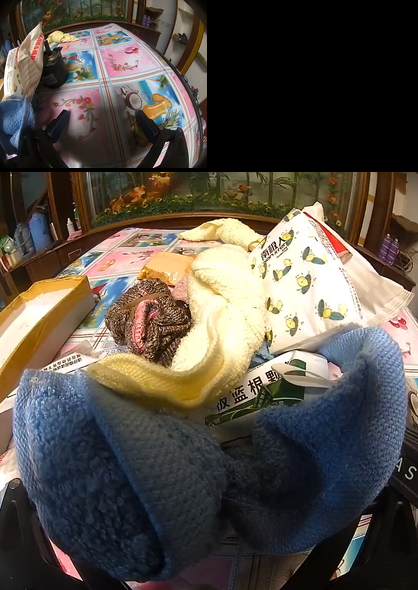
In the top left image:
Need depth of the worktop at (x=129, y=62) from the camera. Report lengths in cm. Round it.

around 18 centimetres

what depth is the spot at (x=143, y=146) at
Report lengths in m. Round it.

around 0.08 metres

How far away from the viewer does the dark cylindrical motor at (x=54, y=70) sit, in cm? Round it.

around 11 centimetres

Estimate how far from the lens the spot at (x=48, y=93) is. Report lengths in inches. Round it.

around 5 inches

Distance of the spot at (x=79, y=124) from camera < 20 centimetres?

yep

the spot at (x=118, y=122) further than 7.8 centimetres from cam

yep

